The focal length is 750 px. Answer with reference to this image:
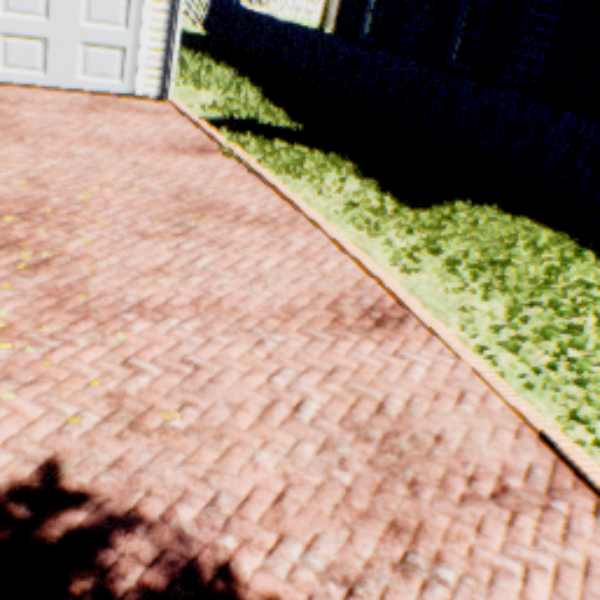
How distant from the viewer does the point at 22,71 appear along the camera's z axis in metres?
13.7

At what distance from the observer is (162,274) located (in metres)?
7.35

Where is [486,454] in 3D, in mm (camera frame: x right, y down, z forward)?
(1368, 1189, 5858)

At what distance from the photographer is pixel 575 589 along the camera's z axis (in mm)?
4798

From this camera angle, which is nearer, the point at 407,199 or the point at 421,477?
the point at 421,477

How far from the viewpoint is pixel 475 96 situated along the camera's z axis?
14.3 meters

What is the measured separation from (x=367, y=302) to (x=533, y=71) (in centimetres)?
1164

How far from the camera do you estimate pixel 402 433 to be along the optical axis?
5824mm

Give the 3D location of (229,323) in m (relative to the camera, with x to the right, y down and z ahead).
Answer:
(-0.66, 0.23, 6.74)

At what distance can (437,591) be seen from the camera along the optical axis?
4.46 m

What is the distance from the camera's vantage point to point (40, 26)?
13492mm

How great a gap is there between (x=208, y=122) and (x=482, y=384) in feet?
28.8

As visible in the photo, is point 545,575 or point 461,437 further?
point 461,437

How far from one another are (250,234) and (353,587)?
17.2ft

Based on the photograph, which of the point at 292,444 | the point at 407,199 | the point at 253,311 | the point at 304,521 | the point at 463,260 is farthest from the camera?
the point at 407,199

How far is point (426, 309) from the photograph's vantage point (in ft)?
26.2

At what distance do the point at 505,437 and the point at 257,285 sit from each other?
2791 mm

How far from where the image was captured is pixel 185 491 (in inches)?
182

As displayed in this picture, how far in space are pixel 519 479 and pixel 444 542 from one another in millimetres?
1076

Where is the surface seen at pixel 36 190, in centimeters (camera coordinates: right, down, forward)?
(-320, -131, 875)

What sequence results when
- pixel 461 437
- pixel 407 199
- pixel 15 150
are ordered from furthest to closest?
1. pixel 407 199
2. pixel 15 150
3. pixel 461 437

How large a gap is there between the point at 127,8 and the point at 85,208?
7.00 m

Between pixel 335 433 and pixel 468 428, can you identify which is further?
pixel 468 428
